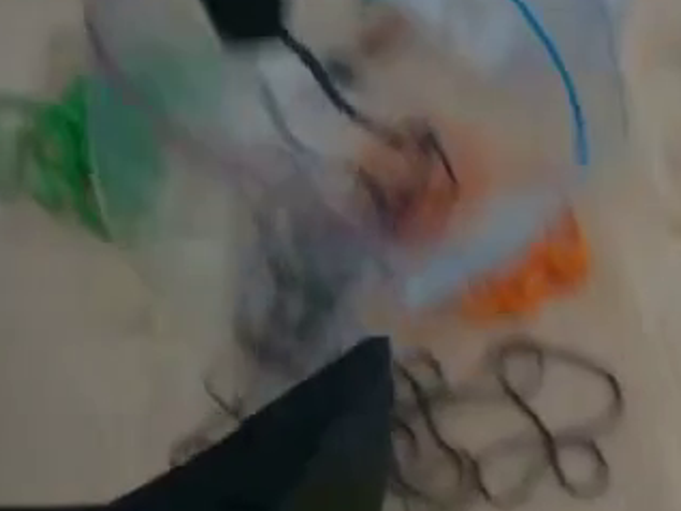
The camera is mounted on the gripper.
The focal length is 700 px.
the spot at <596, 185> observed depth: 41.0 cm
distance from camera to the spot at <514, 409>: 34.8 cm
distance camera to the spot at <578, 192>: 40.9 cm
the spot at <630, 301> distance from viewpoint: 37.3 cm
